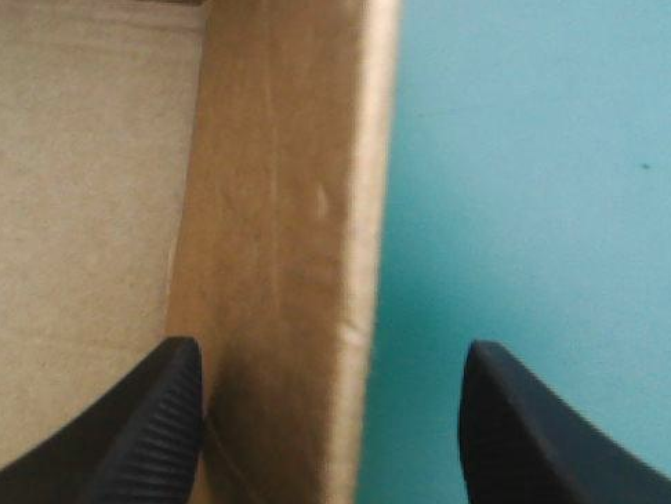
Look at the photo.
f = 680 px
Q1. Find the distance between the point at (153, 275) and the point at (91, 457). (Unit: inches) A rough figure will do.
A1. about 4 inches

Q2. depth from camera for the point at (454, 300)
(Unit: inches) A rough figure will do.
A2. about 7 inches

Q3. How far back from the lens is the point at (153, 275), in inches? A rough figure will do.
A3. about 7 inches

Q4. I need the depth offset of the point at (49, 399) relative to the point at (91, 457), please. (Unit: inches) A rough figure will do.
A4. about 4 inches

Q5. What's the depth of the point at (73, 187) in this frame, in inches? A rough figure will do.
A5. about 7 inches

